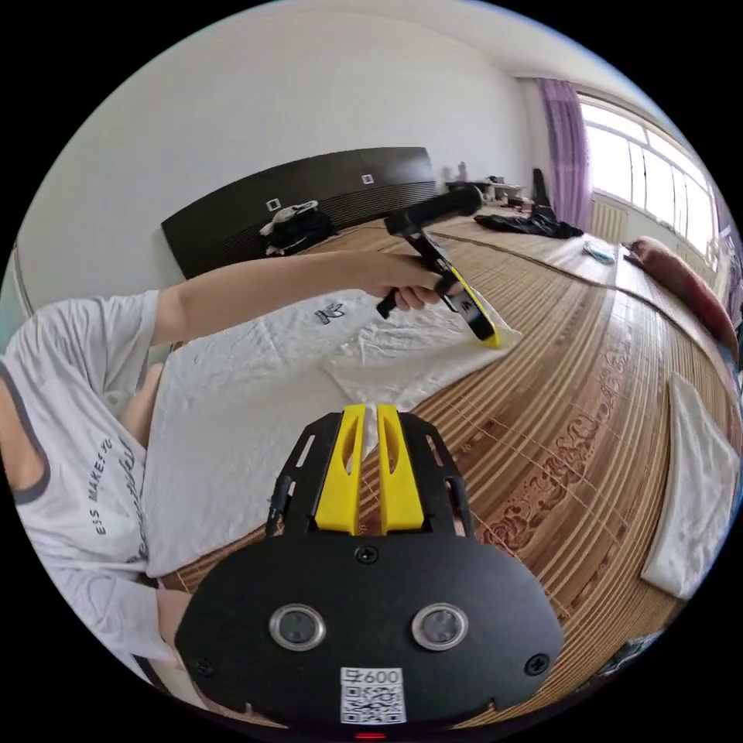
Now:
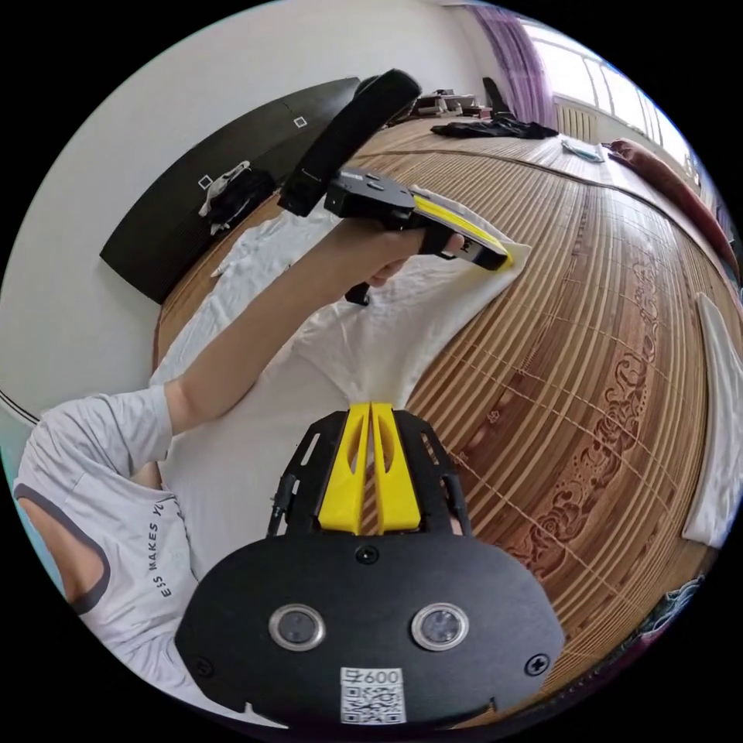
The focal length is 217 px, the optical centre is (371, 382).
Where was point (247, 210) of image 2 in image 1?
[303, 245]
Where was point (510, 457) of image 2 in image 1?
[473, 475]
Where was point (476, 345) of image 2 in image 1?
[463, 396]
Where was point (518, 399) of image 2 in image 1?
[487, 438]
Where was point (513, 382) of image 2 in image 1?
[485, 427]
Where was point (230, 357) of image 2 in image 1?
moved
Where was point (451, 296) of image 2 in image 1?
[452, 359]
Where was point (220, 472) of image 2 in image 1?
[221, 447]
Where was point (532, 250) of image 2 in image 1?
[524, 337]
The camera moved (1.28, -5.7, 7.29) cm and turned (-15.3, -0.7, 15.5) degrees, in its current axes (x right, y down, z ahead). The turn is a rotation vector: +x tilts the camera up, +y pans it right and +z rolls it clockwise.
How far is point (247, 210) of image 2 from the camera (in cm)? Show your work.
In image 1: (303, 245)
Lens distortion: too large to triangulate
Depth ≈ 82.6 cm
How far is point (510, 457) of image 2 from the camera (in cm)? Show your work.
In image 1: (473, 475)
Lens distortion: too large to triangulate
Depth ≈ 16.8 cm
